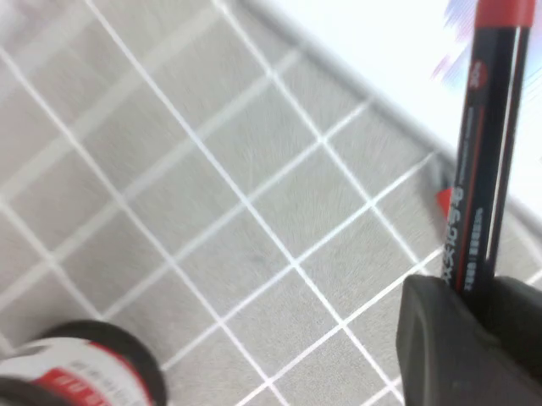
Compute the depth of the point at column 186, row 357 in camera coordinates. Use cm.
It's about 26.8 centimeters away.
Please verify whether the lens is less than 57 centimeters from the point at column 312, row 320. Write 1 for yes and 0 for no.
1
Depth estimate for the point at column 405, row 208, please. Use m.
0.254 meters from the camera.
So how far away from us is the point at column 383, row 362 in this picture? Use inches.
Close to 10.3 inches.
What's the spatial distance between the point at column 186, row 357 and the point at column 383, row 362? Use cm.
Roughly 10.1 centimeters.
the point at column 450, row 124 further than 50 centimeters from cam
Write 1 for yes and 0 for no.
0
